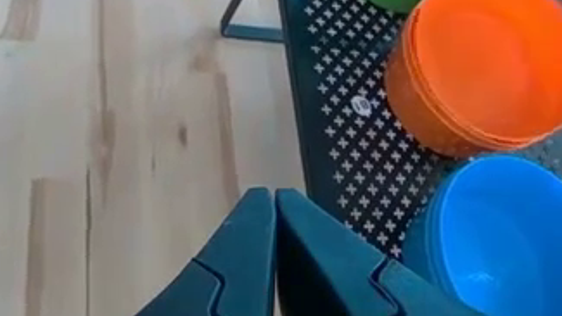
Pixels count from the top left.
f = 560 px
[request] Tell me the distance between the camera and the orange-red bowl at (491, 57). (in mm)
[reply] Its depth is about 424 millimeters.
[request] Is the surface at (213, 225) less than 300 millimeters from the camera?
[reply] No
[request] Camera-to-surface at (9, 204) range (mm)?
[reply] It's 424 millimeters away.
[request] Which object has the greater depth, the surface at (261, 16) or the surface at (493, 83)?
[reply] The surface at (261, 16) sits farther back.
[request] What's the depth of the surface at (85, 266) in this frame (mm)?
[reply] It's about 431 millimeters away.
[request] What's the straight distance from the surface at (85, 266) over to the orange-red bowl at (491, 57) (mm)?
[reply] ~345 millimeters
[request] I want to know how far the surface at (478, 57) is from the camera. (in mm)
[reply] The camera is 426 millimeters from the surface at (478, 57).
